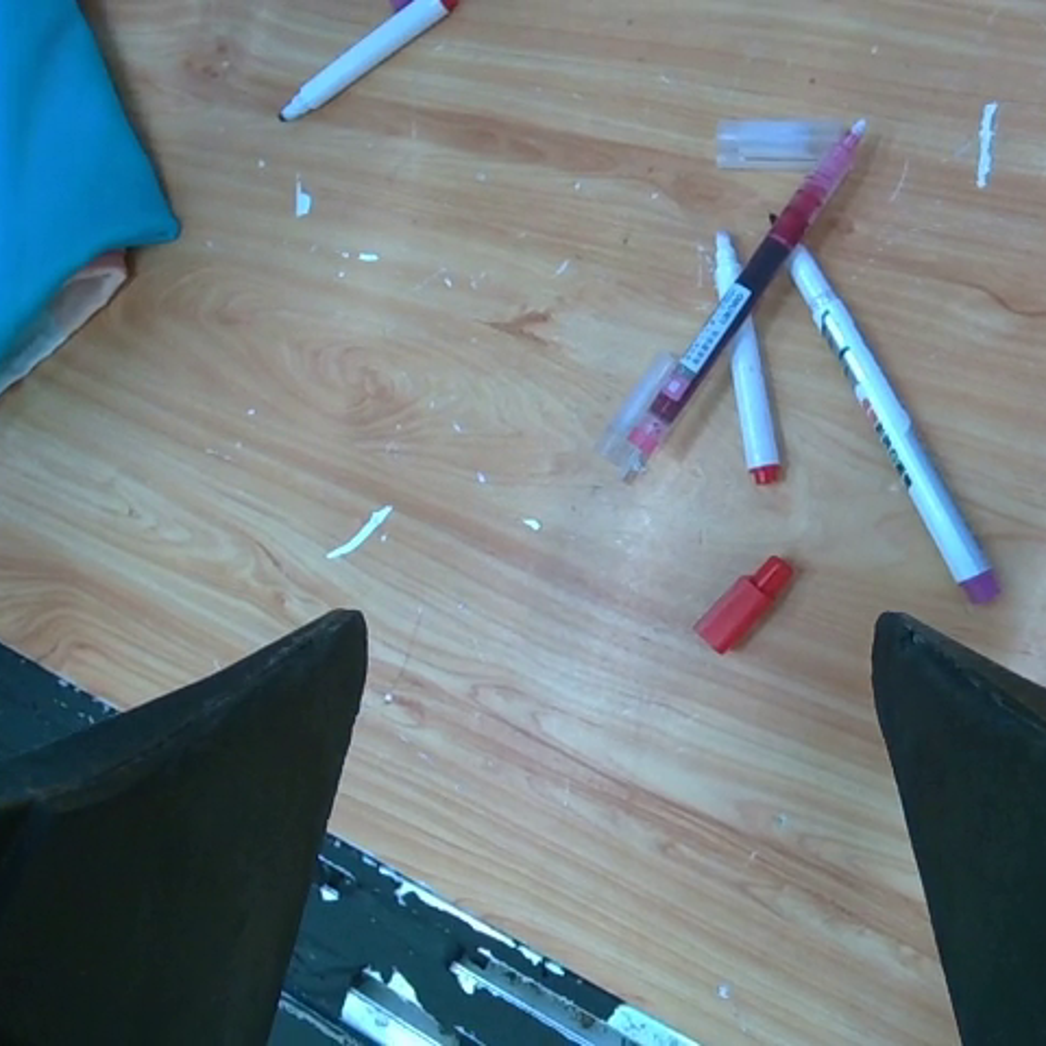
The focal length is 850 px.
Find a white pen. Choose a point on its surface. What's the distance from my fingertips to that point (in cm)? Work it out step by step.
Where the fingertips would meet: pixel (587, 629), depth ≈ 14.9 cm
White pen: pixel (951, 534), depth ≈ 24.3 cm
Ahead = object depth − fingertip depth = 24.3 − 14.9 = 9.4 cm
Right of the fingertips ≈ 10.0 cm
Down from the fingertips ≈ -1.5 cm
Distance = √(ahead² + right² + down²) = √(9.4² + 10.0² + (-1.5)²) = 13.8 cm
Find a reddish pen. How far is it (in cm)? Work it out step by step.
Location: (641, 426)
Edges: (614, 464), (843, 137)
Apparent span = √((843 − 614)² + (464 − 137)²) = 399 px
Physical span ≈ 12.4 cm
Distance = focal length × physical span ÷ apparent span = 850 × 12.4 ÷ 399 = 26.4 cm
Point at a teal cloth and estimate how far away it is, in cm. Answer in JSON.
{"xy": [46, 184], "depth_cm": 34.4}
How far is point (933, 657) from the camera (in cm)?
12.1
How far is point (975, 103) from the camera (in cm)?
25.6
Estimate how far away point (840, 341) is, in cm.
25.7
